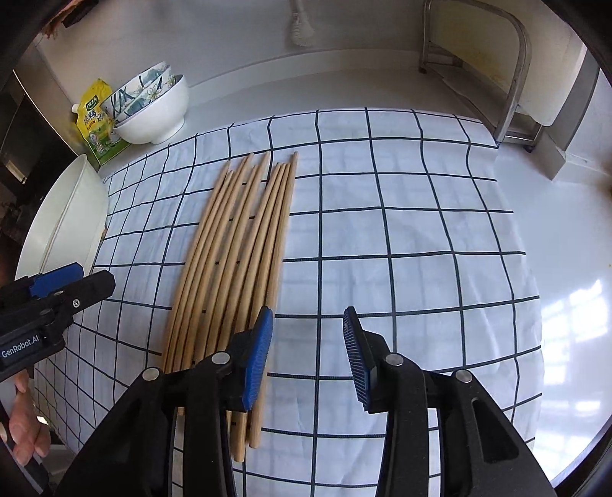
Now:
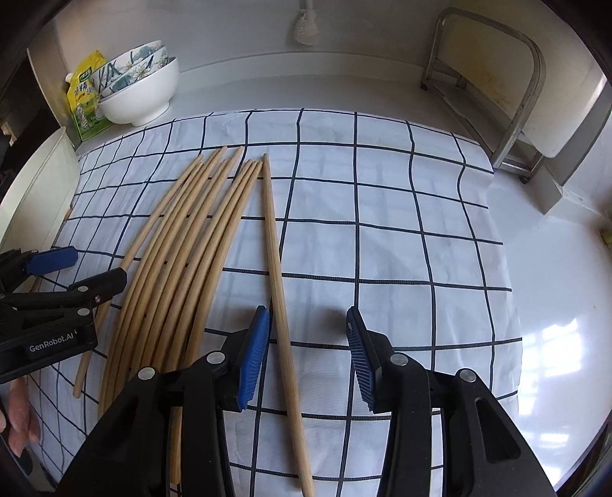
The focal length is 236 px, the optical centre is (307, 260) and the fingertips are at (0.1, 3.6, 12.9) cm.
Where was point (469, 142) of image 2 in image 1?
[472, 121]
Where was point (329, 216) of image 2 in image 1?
[358, 204]
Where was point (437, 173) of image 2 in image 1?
[446, 155]
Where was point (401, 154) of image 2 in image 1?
[412, 141]
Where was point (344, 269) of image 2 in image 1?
[377, 248]
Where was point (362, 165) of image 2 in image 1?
[380, 155]
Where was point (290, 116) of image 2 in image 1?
[307, 119]
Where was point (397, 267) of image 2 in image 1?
[422, 241]
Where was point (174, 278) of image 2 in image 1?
[228, 275]
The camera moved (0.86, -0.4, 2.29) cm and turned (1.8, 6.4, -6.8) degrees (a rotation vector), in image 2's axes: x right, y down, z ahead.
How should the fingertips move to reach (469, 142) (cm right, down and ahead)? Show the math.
Same point in image 1: (472, 121)
Lens distortion: too large to triangulate
Depth by eye: about 16.1 cm
Right of the camera: about 15.2 cm
Down from the camera: about -11.0 cm
Offset = (right, down, depth) - fingertips = (15.2, -11.0, 16.1) - (0.1, 3.6, 12.9) = (15.1, -14.6, 3.2) cm
Would closing now pinch that exact spot? no
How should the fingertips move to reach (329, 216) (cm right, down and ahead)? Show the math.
Same point in image 1: (358, 204)
Lens distortion: small
Without the rotation = (358, 204) rotated by (-1.8, -6.4, 6.8) degrees = (336, 217)
Shift in x = 336 - 329 = 7 px, too small to triangulate
Depth by eye: about 15.5 cm
Right of the camera = (x - centre x) * depth / focal length = (329 - 307) * 15.5 / 236 = 1.4 cm
Down from the camera = (y - centre y) * depth / focal length = (216 - 260) * 15.5 / 236 = -2.9 cm
Offset = (right, down, depth) - fingertips = (1.4, -2.9, 15.5) - (0.1, 3.6, 12.9) = (1.3, -6.5, 2.6) cm
Would closing now pinch that exact spot? no
